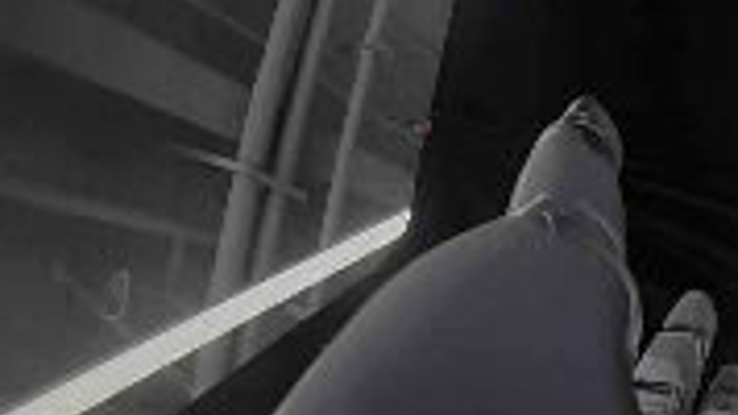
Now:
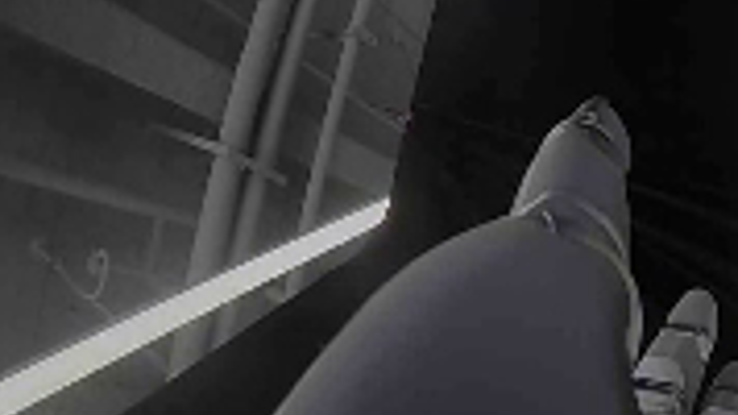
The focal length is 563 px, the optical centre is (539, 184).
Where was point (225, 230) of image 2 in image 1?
[246, 247]
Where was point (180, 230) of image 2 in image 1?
[201, 249]
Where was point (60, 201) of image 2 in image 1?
[79, 224]
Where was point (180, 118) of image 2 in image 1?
[198, 137]
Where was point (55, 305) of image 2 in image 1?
[77, 327]
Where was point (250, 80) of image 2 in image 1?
[267, 98]
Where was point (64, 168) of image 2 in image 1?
[83, 190]
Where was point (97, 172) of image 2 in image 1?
[116, 194]
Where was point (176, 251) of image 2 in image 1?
[197, 270]
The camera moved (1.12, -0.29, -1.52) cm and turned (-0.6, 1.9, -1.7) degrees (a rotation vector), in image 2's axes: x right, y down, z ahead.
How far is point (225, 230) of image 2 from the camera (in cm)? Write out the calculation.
Match in image 1: (246, 247)
Lens distortion: too large to triangulate
Depth by eye ≈ 228.4 cm
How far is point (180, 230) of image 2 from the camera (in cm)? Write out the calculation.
Match in image 1: (201, 249)
Lens distortion: too large to triangulate
Depth by eye ≈ 249.2 cm
